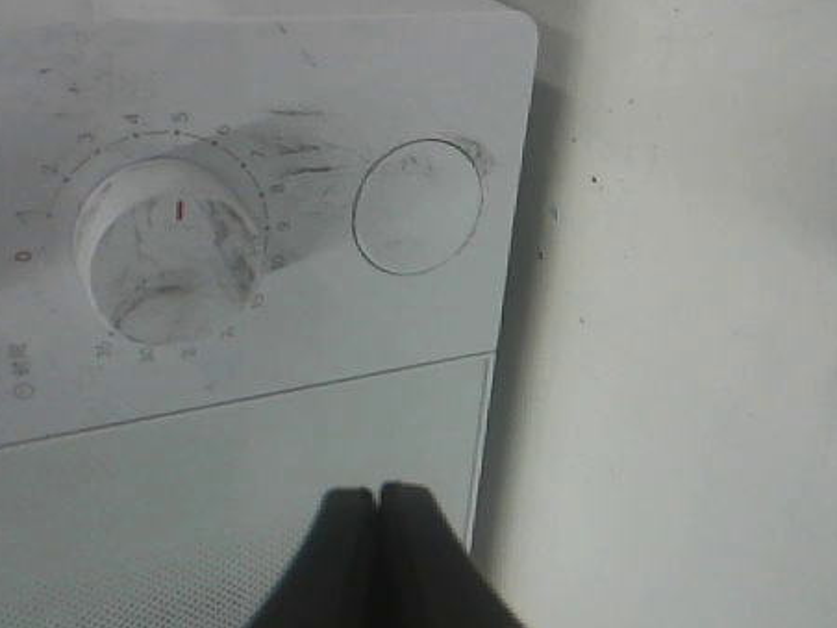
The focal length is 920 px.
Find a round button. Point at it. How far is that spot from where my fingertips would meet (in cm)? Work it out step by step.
Where the fingertips would meet: pixel (373, 556), depth ≈ 12.0 cm
Round button: pixel (419, 200), depth ≈ 22.7 cm
Ahead = object depth − fingertip depth = 22.7 − 12.0 = 10.7 cm
Right of the fingertips ≈ 1.1 cm
Down from the fingertips ≈ -5.9 cm
Distance = √(ahead² + right² + down²) = √(10.7² + 1.1² + (-5.9)²) = 12.3 cm
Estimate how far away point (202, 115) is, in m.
0.195
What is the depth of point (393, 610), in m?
0.093
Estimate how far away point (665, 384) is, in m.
0.224
